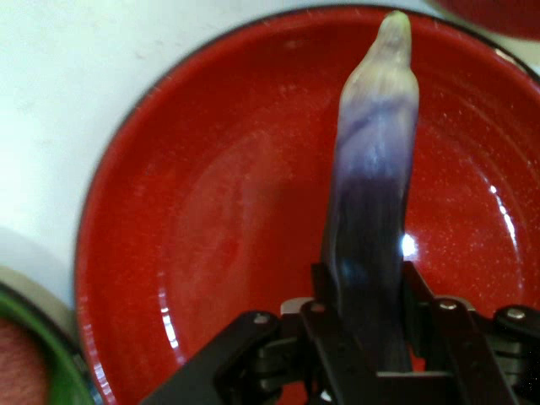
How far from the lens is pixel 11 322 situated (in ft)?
0.852

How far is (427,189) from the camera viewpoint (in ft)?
0.823

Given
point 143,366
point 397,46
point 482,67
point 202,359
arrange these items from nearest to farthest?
point 202,359
point 397,46
point 482,67
point 143,366

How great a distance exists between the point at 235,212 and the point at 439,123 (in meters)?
0.110

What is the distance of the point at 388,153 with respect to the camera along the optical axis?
0.161 meters

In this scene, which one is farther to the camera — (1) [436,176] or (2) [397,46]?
(1) [436,176]

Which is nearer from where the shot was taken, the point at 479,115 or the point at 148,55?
the point at 479,115

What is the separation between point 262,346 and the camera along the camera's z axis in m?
0.129

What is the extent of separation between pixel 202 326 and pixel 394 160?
5.90 inches

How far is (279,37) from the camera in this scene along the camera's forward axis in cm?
22.9

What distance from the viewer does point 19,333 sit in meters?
0.259

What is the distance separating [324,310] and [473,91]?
151 millimetres

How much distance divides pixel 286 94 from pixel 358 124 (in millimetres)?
100

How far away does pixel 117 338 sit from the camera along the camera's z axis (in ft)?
0.835

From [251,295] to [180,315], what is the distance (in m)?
0.039

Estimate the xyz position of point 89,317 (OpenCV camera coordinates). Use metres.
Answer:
(-0.086, 0.055, 0.243)

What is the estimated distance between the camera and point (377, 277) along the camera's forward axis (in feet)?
0.546

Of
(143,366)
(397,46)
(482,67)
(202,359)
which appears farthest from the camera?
(143,366)

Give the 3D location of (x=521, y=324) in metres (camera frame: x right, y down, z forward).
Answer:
(0.066, 0.032, 0.135)

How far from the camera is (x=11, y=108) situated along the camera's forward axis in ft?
0.947

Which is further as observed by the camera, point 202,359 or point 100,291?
point 100,291

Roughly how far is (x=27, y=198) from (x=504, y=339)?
0.250 meters

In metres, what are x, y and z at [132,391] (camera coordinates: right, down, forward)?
(-0.067, 0.093, 0.252)
